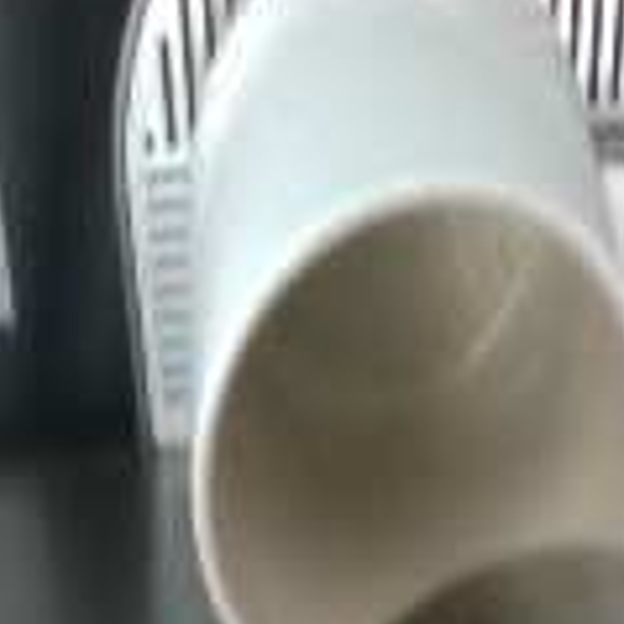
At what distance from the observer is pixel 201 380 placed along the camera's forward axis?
25.5cm

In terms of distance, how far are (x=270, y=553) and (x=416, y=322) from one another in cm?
7.3

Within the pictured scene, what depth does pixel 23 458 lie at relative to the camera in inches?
14.41

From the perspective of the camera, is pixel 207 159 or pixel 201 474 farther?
pixel 207 159

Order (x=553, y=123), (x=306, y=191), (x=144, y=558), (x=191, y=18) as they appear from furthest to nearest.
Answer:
(x=144, y=558)
(x=191, y=18)
(x=553, y=123)
(x=306, y=191)

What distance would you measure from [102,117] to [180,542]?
79 millimetres

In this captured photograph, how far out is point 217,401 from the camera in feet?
0.814

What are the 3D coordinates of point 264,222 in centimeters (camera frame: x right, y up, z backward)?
(-0.9, 1.2, -25.3)

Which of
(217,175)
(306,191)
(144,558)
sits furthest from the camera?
(144,558)

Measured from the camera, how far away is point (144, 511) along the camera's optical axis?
0.349 meters

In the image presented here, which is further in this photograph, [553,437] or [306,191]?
[553,437]

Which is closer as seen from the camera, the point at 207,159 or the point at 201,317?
the point at 201,317

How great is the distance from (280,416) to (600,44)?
10.2 cm

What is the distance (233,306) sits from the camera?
0.248 meters

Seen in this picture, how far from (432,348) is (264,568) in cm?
7.7

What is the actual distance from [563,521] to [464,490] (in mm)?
36

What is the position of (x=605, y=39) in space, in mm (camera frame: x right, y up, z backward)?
(74, 46, -322)

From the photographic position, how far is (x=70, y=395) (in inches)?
14.75

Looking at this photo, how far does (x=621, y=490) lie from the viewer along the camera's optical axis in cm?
26.9

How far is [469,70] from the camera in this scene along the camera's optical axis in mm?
270

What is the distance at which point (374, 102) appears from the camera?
0.855 ft

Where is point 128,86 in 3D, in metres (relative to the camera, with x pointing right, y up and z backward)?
(-0.046, 0.037, -0.323)

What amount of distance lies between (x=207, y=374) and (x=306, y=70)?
0.057 m
